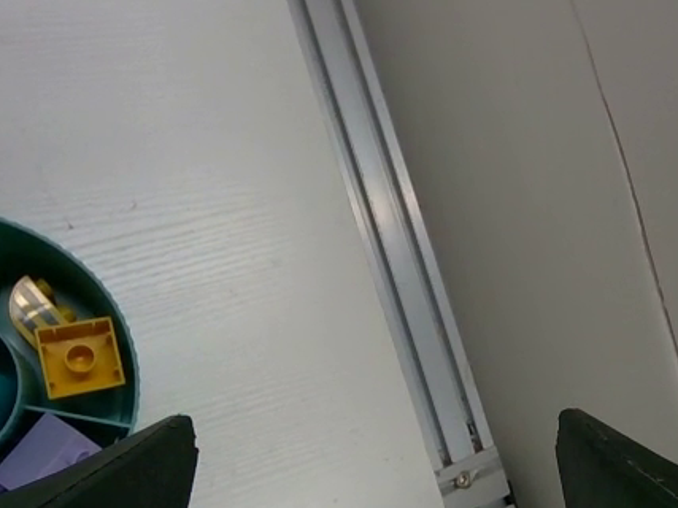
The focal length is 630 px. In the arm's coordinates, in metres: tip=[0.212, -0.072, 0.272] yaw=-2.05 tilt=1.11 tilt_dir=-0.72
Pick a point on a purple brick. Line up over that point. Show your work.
Purple brick: at (53, 446)
Spot straight below the gripper: (203, 448)
Gap right in the image ≈ -0.075 m
Gap up in the image ≈ -0.002 m
Image right, in the arm's axes = (cos(yaw), sin(yaw)) = (cos(-2.05), sin(-2.05)) = (-0.461, -0.887)
Image up, in the arm's axes = (-sin(yaw), cos(yaw)) = (0.887, -0.461)
Move = gap right × image right + gap up × image up = -0.075 × (-0.461, -0.887) + (-0.002) × (0.887, -0.461) = (0.033, 0.067) m
New position = tip + move = (0.212, -0.072) + (0.033, 0.067) = (0.245, -0.005) m
Distance to move = √(0.033² + 0.067²) = 0.075 m
Lined up already (within 0.02 m)? 0.075 ≥ 0.02, so no
